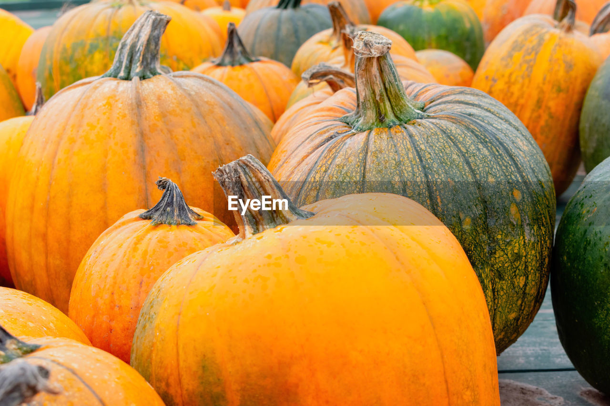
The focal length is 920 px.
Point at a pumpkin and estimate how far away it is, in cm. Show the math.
Position in the image: (320, 308)
Opposite edges: (143, 308), (485, 308)
Apparent span = 485 - 143 = 342 px
Physical span: about 23.7 cm
Distance from the camera = focal length * physical span / apparent span = 920 * 23.7 / 342 = 63.8 cm
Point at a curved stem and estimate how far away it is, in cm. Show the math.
Position in the image: (257, 188)
Opposite edges: (226, 164), (283, 223)
Apparent span = sqrt((283 - 226)^2 + (223 - 164)^2) = 82 px
Physical span: about 6.1 cm
Distance from the camera = focal length * physical span / apparent span = 920 * 6.1 / 82 = 68.4 cm
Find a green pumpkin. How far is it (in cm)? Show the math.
Position in the image: (435, 173)
Opposite edges: (330, 98), (549, 256)
Apparent span = sqrt((549 - 330)^2 + (256 - 98)^2) = 270 px
Physical span: about 24.8 cm
Distance from the camera = focal length * physical span / apparent span = 920 * 24.8 / 270 = 84.5 cm
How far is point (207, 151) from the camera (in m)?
0.943
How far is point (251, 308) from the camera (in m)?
0.630
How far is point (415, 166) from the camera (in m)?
0.816
